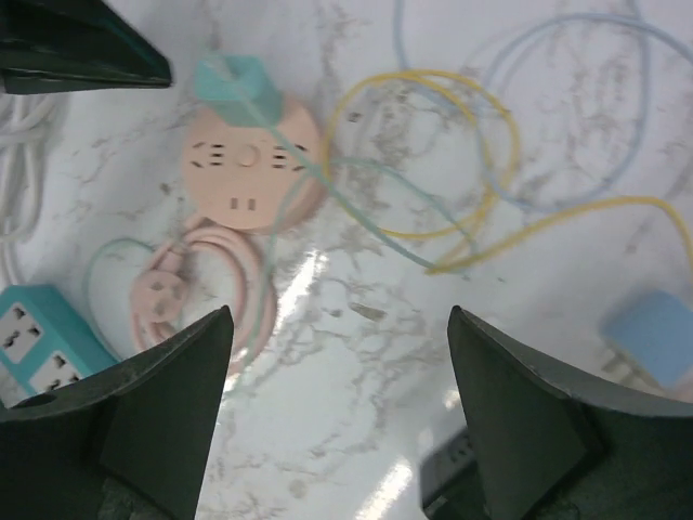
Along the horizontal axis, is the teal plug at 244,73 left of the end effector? Yes
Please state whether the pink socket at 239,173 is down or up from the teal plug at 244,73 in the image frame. Down
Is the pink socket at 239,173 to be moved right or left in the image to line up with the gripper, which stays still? Right
